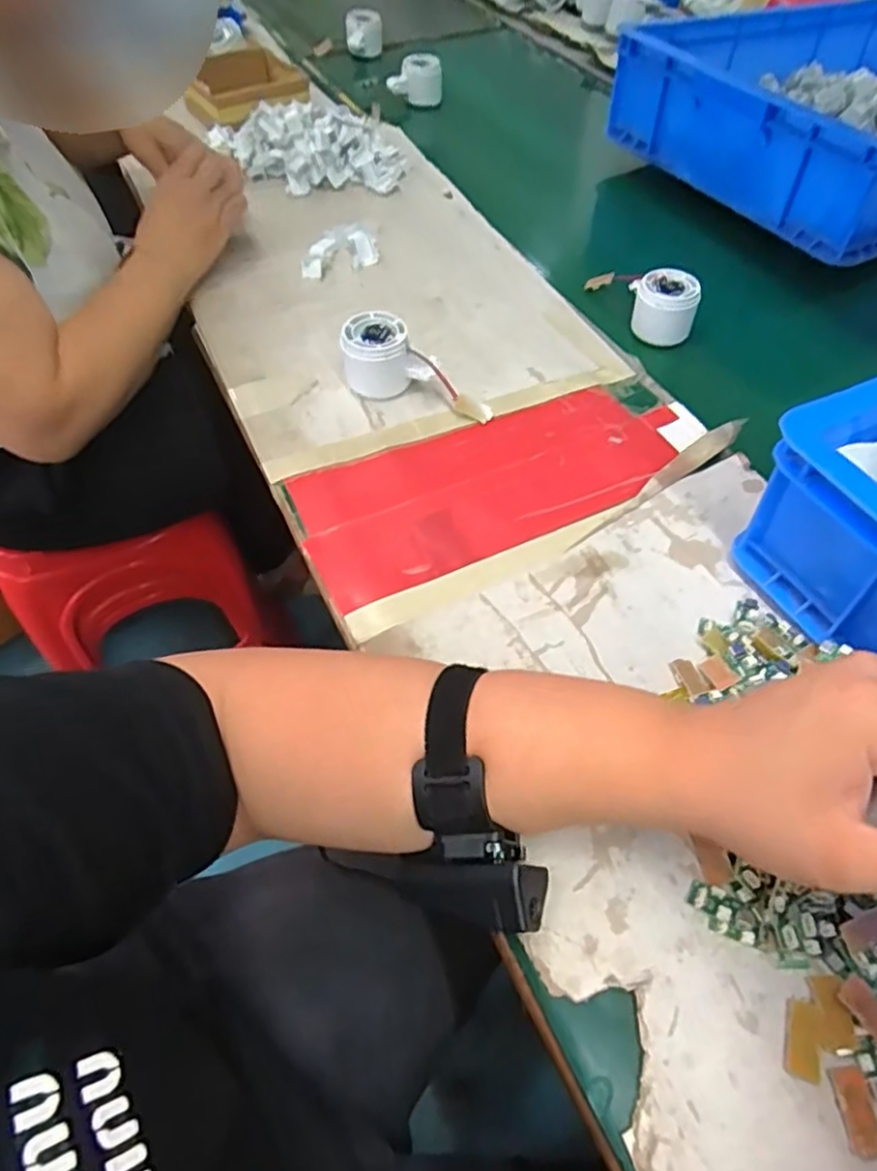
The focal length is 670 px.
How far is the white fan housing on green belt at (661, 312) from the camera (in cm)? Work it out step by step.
Opposite edges: (665, 267), (665, 348)
Physical span ~ 7.9 cm
Apparent span = 348 - 267 = 81 px
Distance = focal length * physical span / apparent span = 670 * 7.9 / 81 = 65.3 cm
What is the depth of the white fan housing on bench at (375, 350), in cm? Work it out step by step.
Opposite edges: (376, 310), (376, 401)
Physical span ~ 7.9 cm
Apparent span = 401 - 310 = 91 px
Distance = focal length * physical span / apparent span = 670 * 7.9 / 91 = 58.2 cm
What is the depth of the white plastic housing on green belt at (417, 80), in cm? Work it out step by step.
Opposite edges: (386, 81), (442, 81)
Physical span ~ 8.6 cm
Apparent span = 442 - 386 = 56 px
Distance = focal length * physical span / apparent span = 670 * 8.6 / 56 = 102.9 cm
